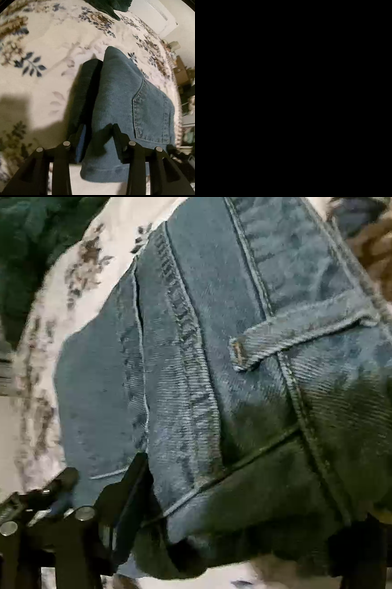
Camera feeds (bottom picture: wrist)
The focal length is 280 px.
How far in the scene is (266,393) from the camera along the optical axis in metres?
0.09

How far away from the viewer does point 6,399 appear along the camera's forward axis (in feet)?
4.38

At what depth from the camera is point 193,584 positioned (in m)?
0.27

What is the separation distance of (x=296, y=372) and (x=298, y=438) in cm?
2.2

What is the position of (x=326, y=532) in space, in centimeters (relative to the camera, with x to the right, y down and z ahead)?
(4.0, 4.4, 7.2)

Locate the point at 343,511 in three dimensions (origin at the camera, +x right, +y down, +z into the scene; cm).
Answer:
(4.4, 3.6, 6.9)

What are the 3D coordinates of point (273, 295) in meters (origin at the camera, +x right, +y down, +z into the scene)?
(0.030, -0.039, 0.101)

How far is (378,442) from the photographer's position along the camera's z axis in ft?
0.23

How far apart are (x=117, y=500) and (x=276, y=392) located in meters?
0.06

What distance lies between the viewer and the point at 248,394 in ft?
0.31

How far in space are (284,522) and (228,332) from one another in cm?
7.7

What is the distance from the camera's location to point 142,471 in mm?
104

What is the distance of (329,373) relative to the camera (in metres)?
0.08

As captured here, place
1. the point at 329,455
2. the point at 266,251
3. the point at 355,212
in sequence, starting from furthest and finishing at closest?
the point at 355,212 > the point at 266,251 > the point at 329,455

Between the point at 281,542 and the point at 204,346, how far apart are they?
0.08m

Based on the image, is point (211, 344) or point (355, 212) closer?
point (211, 344)

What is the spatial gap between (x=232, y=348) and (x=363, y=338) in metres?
0.05

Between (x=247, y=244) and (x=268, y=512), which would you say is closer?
(x=268, y=512)

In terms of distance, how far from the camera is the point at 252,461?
8.5 cm

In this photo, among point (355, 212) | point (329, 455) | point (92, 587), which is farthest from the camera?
point (355, 212)

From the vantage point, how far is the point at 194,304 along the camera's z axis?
0.428 feet

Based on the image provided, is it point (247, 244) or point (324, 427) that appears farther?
point (247, 244)

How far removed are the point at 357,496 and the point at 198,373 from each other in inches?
2.99
